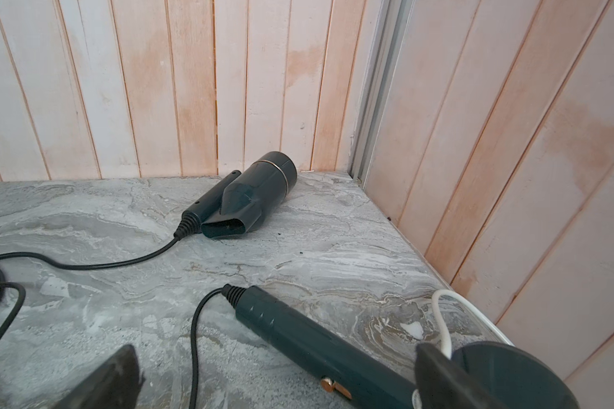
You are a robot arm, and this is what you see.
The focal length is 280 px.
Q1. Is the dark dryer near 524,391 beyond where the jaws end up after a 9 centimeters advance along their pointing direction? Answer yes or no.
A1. no

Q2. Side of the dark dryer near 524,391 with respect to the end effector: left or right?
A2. right

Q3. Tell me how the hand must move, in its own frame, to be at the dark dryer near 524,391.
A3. right 15.4 centimeters; down 9.1 centimeters; forward 4.7 centimeters

